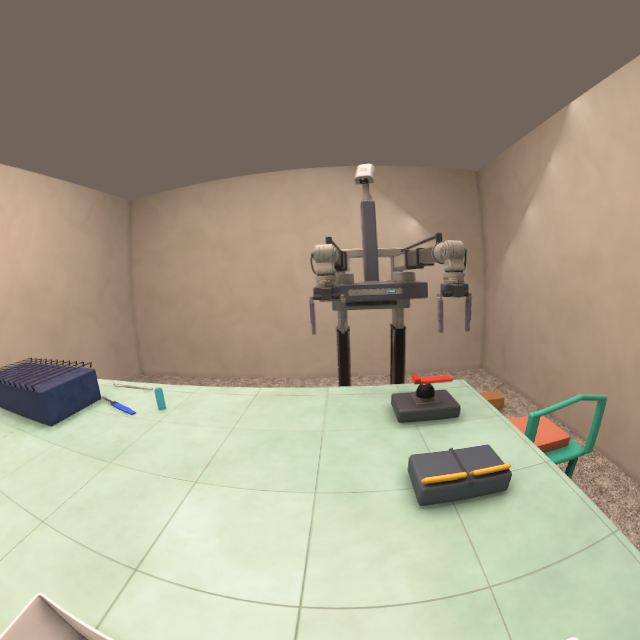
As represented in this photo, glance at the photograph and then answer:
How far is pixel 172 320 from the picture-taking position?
368.9 centimetres

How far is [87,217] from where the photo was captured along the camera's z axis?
2.674 metres

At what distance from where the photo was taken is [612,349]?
130.6 centimetres

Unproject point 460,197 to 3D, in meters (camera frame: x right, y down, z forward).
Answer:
(1.764, -1.538, 3.214)

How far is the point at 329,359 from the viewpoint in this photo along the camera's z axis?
11.863 feet

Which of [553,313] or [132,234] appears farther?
[132,234]

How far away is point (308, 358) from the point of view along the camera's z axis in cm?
363.2

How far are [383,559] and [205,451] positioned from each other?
1.907 ft

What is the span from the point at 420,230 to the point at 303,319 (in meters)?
1.788

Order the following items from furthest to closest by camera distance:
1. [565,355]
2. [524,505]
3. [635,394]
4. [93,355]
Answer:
[93,355], [565,355], [635,394], [524,505]

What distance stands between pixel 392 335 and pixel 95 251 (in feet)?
11.667

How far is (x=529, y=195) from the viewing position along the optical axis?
2.159 metres

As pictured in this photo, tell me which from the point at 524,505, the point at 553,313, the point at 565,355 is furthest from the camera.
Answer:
the point at 553,313

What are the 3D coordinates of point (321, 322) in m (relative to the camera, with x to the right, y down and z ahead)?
(0.018, 0.030, 3.557)

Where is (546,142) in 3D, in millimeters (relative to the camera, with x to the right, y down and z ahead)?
(1955, -1532, 1696)

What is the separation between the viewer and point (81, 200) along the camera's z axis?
99.36 inches

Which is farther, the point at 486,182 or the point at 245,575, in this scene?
the point at 486,182

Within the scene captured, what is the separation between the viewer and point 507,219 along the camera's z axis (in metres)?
2.648

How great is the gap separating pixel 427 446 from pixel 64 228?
3781 mm

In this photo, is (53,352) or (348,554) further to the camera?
(53,352)

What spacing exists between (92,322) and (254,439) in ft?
10.785

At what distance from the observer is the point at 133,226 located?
11.611 feet

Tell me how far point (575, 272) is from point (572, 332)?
47.8 cm
